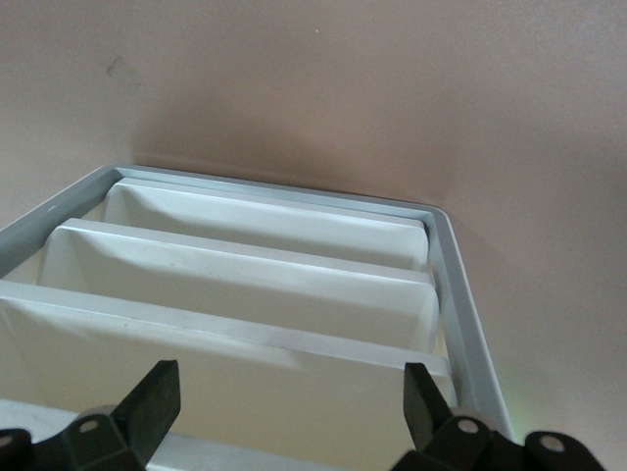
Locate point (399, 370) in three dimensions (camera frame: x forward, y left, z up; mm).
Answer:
(177, -39, -61)

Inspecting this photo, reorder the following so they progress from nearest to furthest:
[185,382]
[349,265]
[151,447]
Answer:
[151,447] → [185,382] → [349,265]

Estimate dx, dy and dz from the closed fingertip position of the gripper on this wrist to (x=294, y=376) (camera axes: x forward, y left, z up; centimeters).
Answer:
(2.8, 0.1, -0.7)

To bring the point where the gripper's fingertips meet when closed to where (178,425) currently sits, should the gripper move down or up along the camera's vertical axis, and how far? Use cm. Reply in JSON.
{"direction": "down", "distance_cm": 5.4}

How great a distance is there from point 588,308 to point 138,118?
41.2 cm

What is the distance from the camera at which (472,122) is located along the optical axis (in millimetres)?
261

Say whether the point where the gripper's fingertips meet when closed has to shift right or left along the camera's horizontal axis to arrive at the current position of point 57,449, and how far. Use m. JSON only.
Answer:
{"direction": "left", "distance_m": 0.059}

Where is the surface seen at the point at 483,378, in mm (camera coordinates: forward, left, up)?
(167, -74, -61)

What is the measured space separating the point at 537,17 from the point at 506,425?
22.4 cm

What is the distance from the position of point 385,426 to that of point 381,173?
177 millimetres

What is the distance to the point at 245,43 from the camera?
25.8 centimetres

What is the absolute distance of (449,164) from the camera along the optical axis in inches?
11.02

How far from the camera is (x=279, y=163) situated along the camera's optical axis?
30.4 centimetres

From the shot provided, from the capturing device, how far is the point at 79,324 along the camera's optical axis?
7.85 inches

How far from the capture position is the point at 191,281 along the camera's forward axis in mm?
266

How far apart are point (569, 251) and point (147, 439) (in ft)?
1.045

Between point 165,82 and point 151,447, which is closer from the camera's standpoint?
point 151,447

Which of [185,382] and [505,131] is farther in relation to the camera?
[505,131]

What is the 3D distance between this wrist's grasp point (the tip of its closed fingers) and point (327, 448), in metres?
0.087

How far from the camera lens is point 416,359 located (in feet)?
0.595

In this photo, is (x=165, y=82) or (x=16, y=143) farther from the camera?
(x=16, y=143)

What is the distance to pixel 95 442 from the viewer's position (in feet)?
0.321

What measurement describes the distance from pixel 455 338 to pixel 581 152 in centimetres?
16.9

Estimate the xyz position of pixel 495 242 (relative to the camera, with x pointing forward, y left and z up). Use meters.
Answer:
(0.309, -0.146, -0.003)

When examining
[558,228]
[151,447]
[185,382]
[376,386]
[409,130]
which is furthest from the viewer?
[558,228]

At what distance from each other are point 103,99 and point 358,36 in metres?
0.205

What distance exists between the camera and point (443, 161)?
0.280 meters
